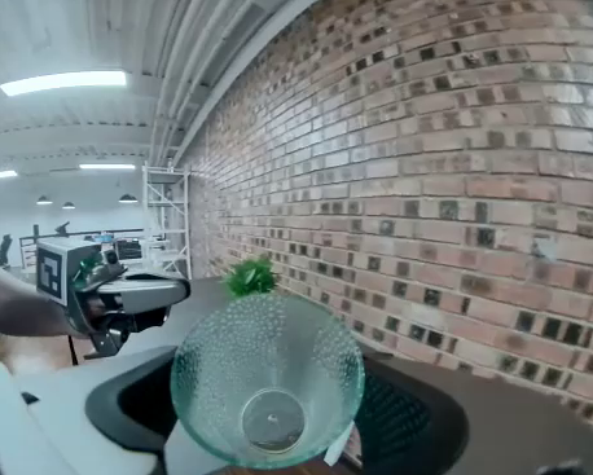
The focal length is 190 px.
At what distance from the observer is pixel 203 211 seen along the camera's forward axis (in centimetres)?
198.4

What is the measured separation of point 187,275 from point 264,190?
8.105 ft

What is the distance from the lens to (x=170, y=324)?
0.65 meters

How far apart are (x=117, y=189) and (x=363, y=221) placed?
5655mm

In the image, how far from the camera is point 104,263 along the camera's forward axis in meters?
0.18

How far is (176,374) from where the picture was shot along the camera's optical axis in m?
0.05

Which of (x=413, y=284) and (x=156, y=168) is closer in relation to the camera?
(x=413, y=284)

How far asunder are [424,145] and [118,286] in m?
0.73

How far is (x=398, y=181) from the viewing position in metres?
0.56

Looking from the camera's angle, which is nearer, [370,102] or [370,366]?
[370,366]

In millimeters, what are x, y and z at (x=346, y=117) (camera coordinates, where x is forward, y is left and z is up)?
(673, -193, 445)

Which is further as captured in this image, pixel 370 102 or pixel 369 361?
pixel 370 102

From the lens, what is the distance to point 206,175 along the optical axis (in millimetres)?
1885

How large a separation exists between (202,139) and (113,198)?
3.83 metres

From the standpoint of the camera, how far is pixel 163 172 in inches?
89.44

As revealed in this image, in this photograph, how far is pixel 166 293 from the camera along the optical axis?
0.18m

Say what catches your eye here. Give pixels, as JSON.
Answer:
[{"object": "green dimpled glass cup", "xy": [267, 361]}]

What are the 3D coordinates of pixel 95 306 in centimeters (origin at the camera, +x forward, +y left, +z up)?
(14.3, 22.5, -7.5)
